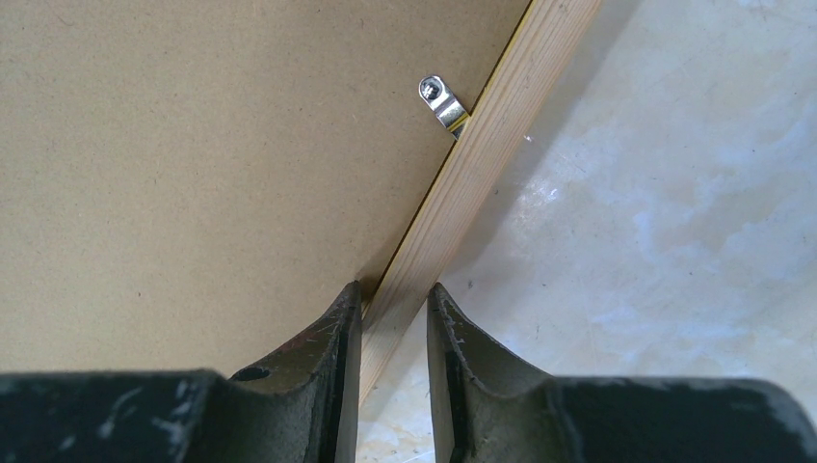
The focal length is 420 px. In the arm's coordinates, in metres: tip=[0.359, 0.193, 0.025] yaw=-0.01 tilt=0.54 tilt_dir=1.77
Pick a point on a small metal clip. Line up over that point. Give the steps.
Small metal clip: pixel (437, 96)
Spot straight below the gripper: (397, 291)
Gap right in the image ~ 0.012 m
Gap up in the image ~ 0.067 m
Image right, in the arm's axes = (cos(yaw), sin(yaw)) = (cos(-0.01), sin(-0.01)) = (1.000, -0.010)
Image up, in the arm's axes = (-sin(yaw), cos(yaw)) = (0.010, 1.000)
Move = gap right * image right + gap up * image up = 0.012 * (1.000, -0.010) + 0.067 * (0.010, 1.000) = (0.013, 0.067) m
Goal = tip + move = (0.359, 0.193) + (0.013, 0.067) = (0.372, 0.260) m
Distance to move = sqrt(0.013**2 + 0.067**2) = 0.068 m
Lined up to begin with (within 0.02 m)? 0.068 >= 0.02, so no
